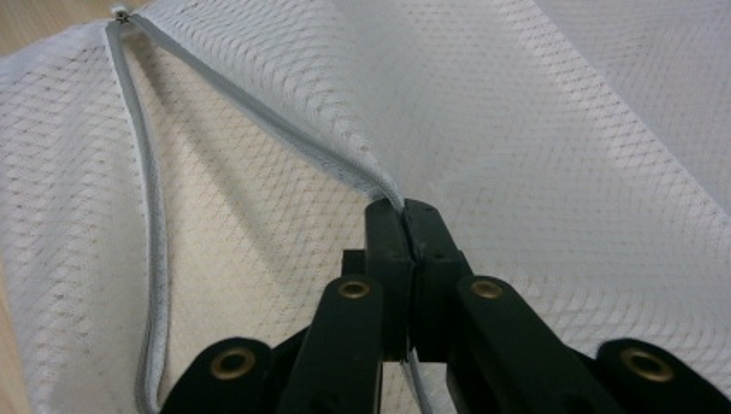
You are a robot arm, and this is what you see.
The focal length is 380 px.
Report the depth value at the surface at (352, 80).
The depth is 19.8 centimetres.

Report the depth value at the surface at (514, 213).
The depth is 20.1 centimetres.

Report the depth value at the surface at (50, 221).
The depth is 17.8 centimetres.

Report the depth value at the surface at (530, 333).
The depth is 6.0 centimetres.

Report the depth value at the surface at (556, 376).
The depth is 5.1 centimetres.

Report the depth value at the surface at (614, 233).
The depth is 20.0 centimetres.

